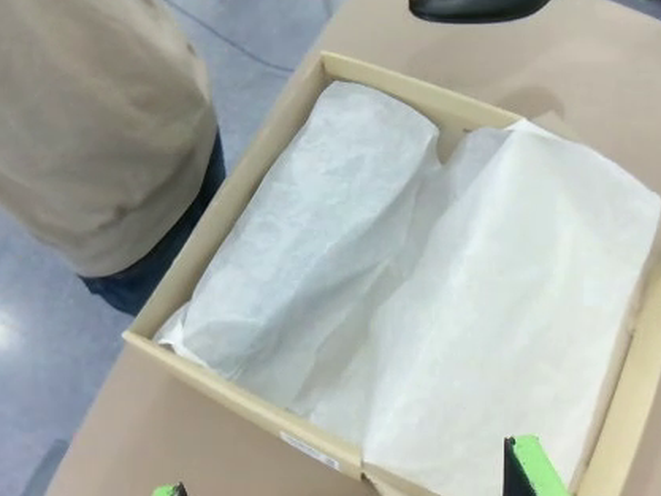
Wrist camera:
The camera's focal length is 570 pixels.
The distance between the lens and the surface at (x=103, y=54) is 0.516 m.
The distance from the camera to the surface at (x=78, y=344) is 1.590 m.
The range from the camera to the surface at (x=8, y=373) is 1.570 m.
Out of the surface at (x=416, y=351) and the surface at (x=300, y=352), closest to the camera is the surface at (x=416, y=351).
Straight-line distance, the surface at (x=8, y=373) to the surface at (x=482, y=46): 1.611 m.
